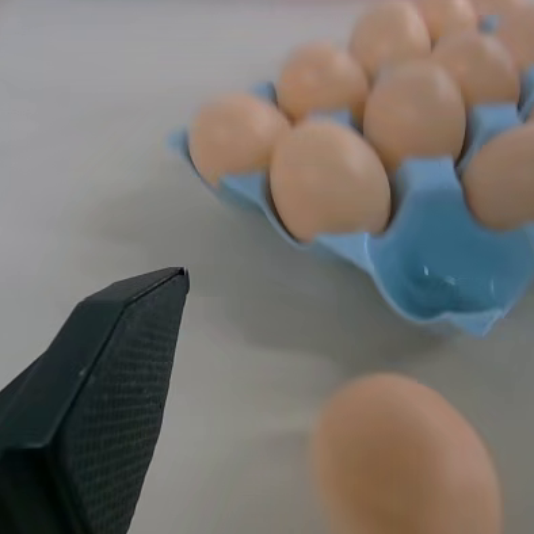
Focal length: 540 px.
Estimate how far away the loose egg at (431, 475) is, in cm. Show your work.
Actual size ≈ 3.9 cm
Endpoints: (313, 475), (496, 475)
Size in pixels = 496 - 313 = 183 px
Distance = focal length · actual size / size in pixels = 540 · 3.9 / 183 = 11.5 cm
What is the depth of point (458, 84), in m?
0.21
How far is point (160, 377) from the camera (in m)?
0.09
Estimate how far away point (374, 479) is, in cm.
10.8
